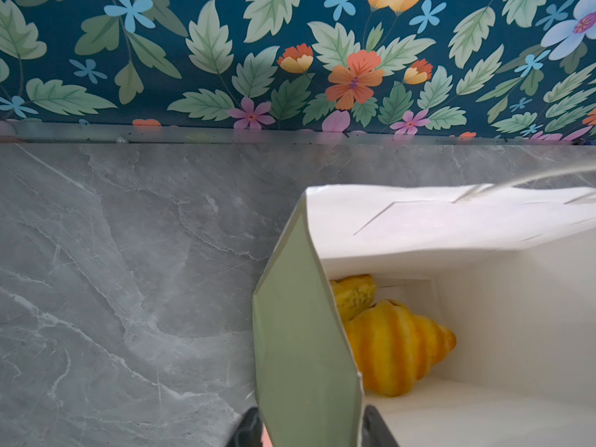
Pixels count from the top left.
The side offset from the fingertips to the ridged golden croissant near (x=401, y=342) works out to 3.1 inches to the right.
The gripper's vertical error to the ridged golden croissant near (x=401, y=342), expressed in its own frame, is 3.6 inches down.
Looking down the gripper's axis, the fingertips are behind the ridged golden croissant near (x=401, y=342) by 5.4 inches.
